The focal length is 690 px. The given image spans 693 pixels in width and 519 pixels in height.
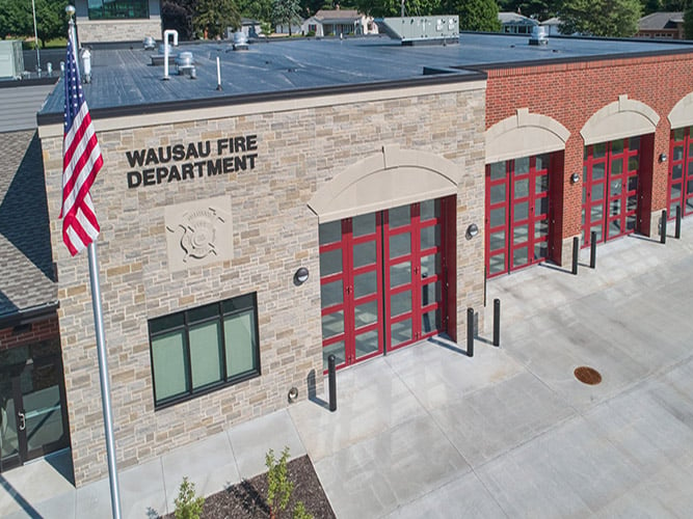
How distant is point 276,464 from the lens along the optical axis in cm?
1171

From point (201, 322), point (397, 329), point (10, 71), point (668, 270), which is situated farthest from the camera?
point (10, 71)

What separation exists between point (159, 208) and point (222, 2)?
220 ft

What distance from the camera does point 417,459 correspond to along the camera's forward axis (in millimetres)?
11757

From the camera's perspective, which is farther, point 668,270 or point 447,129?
point 668,270

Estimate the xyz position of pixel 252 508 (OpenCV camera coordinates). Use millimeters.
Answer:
(-1453, 3877, 10770)

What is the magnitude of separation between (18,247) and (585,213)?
15104 millimetres

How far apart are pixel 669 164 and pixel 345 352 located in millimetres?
13614

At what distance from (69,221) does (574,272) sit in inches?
552

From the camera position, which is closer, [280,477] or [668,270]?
[280,477]

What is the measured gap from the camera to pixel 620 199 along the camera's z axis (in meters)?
21.0

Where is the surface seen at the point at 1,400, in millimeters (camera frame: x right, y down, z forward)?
(-5681, 2322, 11566)

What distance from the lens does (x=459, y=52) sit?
902 inches

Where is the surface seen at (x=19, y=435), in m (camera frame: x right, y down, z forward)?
(-5.50, 2.96, 11.79)

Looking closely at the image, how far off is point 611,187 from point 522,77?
5683 mm

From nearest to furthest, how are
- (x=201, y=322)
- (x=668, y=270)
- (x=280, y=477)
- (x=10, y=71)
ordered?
(x=280, y=477)
(x=201, y=322)
(x=668, y=270)
(x=10, y=71)

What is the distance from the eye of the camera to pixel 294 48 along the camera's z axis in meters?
27.9

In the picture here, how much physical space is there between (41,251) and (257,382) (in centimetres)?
447

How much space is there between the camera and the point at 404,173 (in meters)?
13.9

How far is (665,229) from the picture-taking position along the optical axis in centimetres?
2046

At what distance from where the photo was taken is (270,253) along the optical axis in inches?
495

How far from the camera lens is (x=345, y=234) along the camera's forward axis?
1407 cm

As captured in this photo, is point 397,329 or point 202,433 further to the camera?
point 397,329
